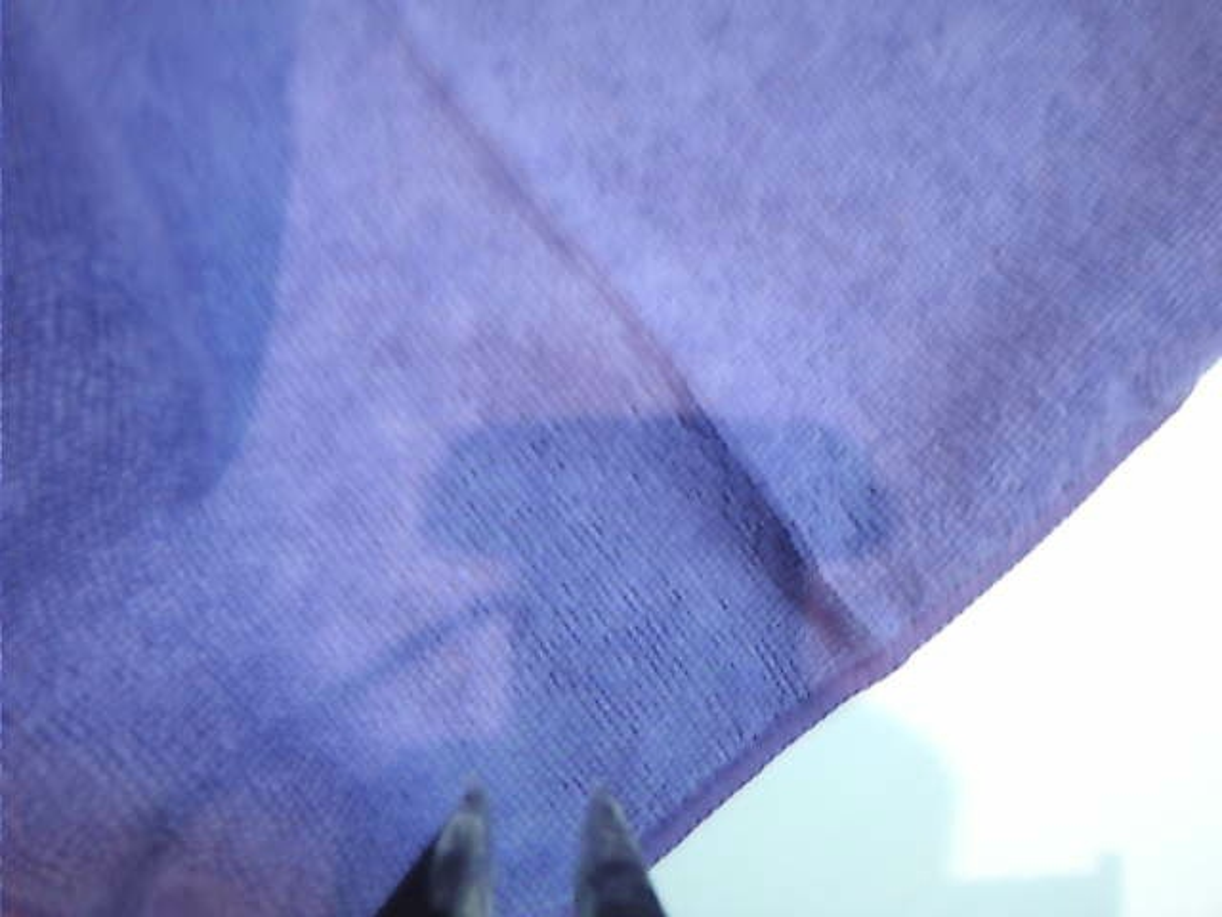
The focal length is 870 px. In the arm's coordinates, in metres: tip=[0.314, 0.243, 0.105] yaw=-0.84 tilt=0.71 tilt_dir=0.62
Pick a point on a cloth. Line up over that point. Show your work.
Cloth: at (527, 392)
Spot straight below the gripper: (541, 706)
Error right in the picture: about -0.005 m
Error up in the picture: about 0.061 m
Picture right, in the arm's axes = (cos(yaw), sin(yaw)) = (cos(-0.84), sin(-0.84)) = (0.667, -0.745)
Picture up, in the arm's axes = (-sin(yaw), cos(yaw)) = (0.745, 0.667)
Move = error right * picture right + error up * picture up = -0.005 * (0.667, -0.745) + 0.061 * (0.745, 0.667) = (0.042, 0.044) m
Goal = tip + move = (0.314, 0.243) + (0.042, 0.044) = (0.356, 0.287) m
Length of the move = sqrt(0.042^2 + 0.044^2) = 0.061 m
Lined up before the move (within 0.02 m)? 0.061 >= 0.02, so no
